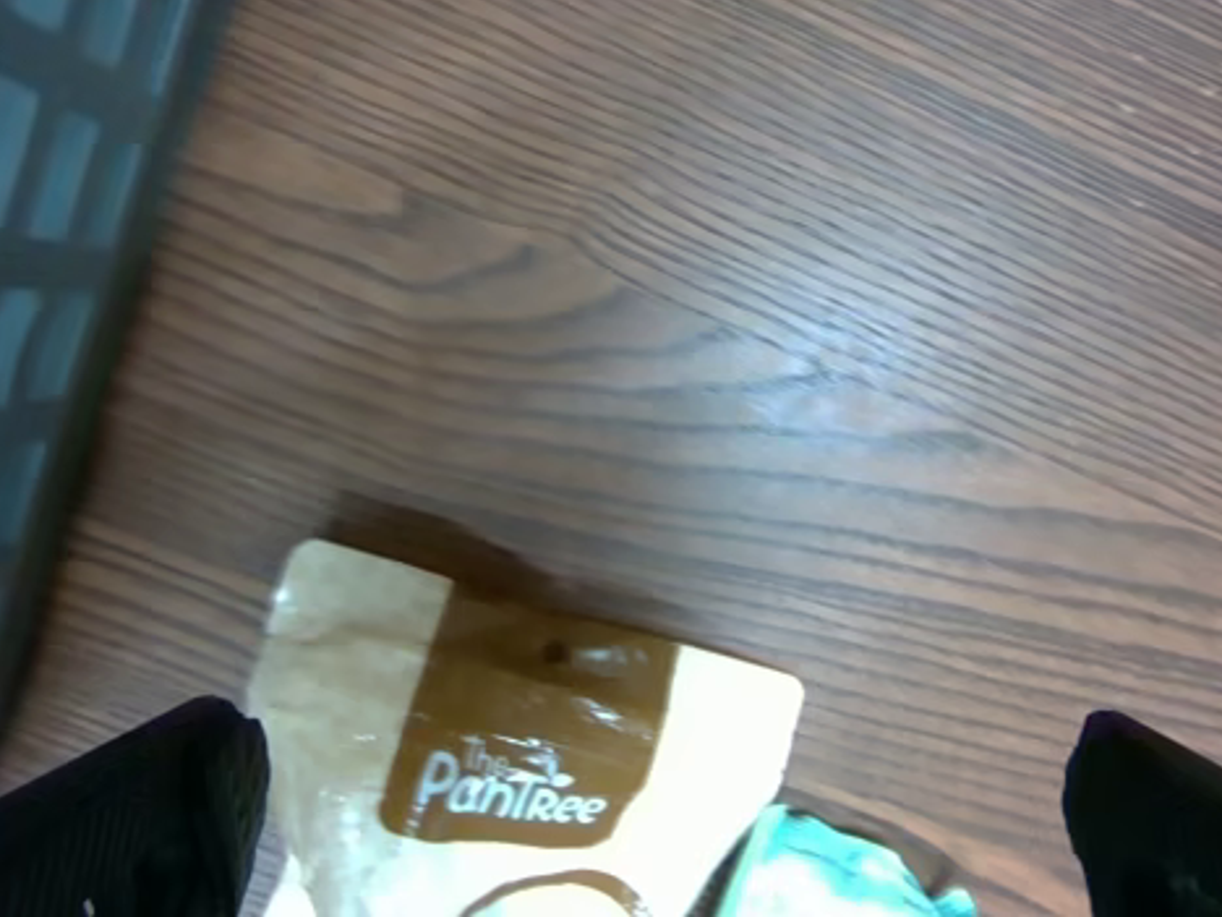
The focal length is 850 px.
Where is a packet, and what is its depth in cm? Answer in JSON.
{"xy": [528, 756], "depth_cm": 22.8}
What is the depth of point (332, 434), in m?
0.247
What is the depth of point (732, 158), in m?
0.247
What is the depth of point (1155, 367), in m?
0.263
